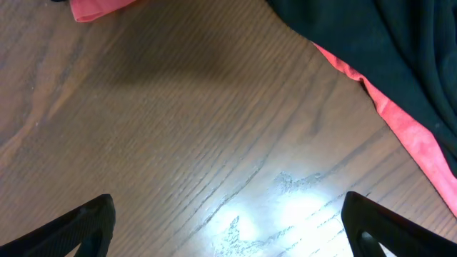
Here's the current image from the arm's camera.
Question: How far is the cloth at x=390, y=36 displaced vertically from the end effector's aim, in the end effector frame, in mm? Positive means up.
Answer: +61

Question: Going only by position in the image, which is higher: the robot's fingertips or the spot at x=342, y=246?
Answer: the robot's fingertips

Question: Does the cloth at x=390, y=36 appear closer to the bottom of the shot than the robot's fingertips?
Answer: no

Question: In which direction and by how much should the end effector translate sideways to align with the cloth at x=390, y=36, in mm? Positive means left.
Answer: -129

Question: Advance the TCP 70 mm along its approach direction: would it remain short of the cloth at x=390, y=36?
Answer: yes

